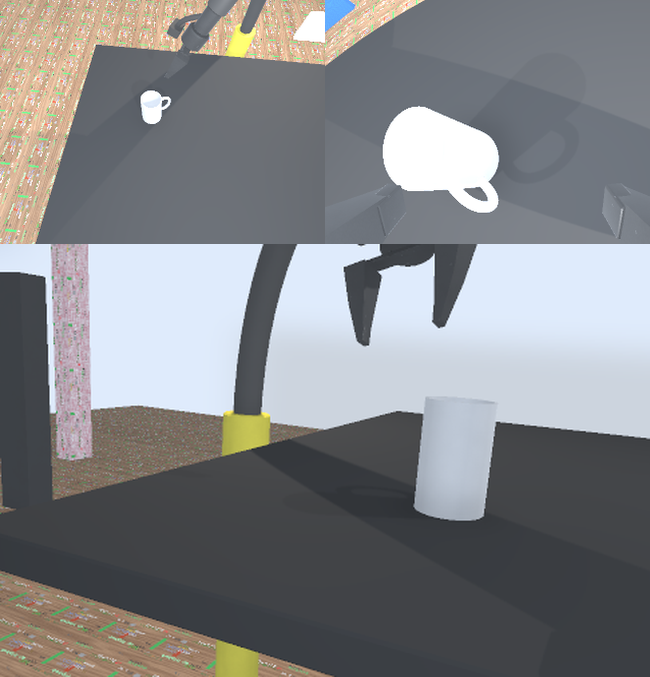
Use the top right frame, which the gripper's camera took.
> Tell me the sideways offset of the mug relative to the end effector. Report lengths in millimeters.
About 93 millimetres to the left, I think.
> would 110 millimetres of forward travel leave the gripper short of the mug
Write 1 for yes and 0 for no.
1
